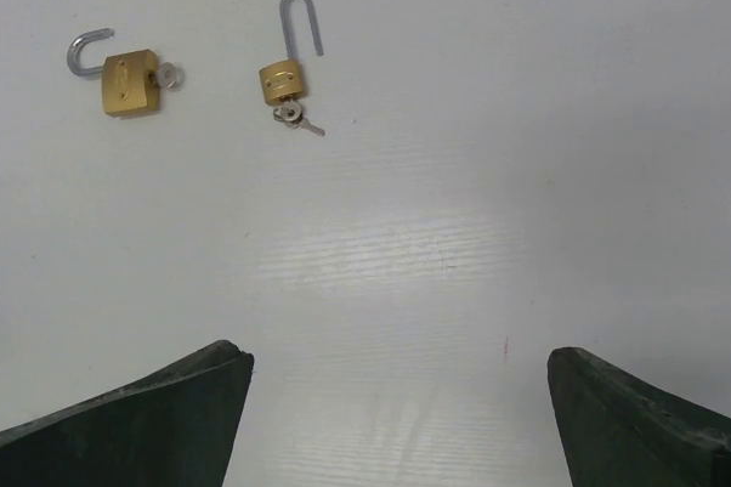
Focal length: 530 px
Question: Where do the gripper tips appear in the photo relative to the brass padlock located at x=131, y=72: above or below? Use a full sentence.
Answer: The gripper tips appear below the brass padlock located at x=131, y=72 in the photo.

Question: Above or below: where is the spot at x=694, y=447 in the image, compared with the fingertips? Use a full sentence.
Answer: The spot at x=694, y=447 appears below the fingertips in the image.

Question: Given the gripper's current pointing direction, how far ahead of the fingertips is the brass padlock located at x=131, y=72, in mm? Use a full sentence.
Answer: The approach depth from the fingertips to the brass padlock located at x=131, y=72 is about 298 mm.

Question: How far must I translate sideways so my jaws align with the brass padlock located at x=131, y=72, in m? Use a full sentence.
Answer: The lateral offset of the brass padlock located at x=131, y=72 from the gripper fingertips is 0.209 m to the left.

